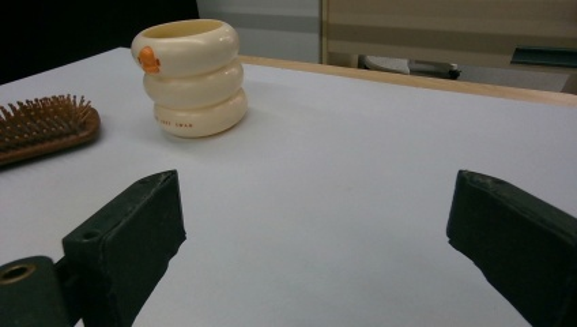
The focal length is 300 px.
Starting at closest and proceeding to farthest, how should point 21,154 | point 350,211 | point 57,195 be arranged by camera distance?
point 350,211 → point 57,195 → point 21,154

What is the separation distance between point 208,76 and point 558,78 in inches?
58.14

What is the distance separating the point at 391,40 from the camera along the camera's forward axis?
52.41 inches

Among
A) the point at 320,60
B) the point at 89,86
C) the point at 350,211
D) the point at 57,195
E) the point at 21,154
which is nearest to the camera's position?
the point at 350,211

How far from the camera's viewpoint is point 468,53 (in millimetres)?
1222

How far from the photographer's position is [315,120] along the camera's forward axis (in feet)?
1.07

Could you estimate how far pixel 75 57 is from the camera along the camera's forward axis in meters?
1.28

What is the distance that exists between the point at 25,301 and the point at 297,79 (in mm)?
409

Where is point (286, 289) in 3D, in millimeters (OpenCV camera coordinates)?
(-1, 72, 168)

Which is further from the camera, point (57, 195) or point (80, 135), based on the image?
point (80, 135)

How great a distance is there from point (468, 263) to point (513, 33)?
1313mm

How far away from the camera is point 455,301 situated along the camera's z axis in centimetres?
15.6

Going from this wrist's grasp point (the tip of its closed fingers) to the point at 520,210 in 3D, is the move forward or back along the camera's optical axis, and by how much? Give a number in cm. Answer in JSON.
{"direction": "back", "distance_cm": 4.2}

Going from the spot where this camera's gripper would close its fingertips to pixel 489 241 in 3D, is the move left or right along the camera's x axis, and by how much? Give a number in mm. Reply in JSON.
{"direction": "right", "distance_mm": 46}

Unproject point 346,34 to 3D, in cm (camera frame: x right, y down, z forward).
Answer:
(27.9, -61.2, 140.7)

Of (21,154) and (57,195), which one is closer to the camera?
(57,195)

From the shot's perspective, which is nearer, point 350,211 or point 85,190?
point 350,211

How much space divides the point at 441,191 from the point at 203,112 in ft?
0.73

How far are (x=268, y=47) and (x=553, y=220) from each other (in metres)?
1.64

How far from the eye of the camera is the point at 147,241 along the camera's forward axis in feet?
0.23

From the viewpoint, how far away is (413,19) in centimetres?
124.0

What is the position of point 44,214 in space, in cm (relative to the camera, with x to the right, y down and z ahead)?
(-19.1, 4.0, 22.9)

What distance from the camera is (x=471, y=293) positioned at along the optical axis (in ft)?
0.52

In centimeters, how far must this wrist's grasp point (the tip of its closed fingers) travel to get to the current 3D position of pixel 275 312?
8.8

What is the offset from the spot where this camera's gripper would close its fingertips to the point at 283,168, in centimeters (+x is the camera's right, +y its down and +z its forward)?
(-1.2, -0.2, 14.8)

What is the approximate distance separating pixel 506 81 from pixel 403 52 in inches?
17.64

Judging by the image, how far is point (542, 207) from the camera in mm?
71
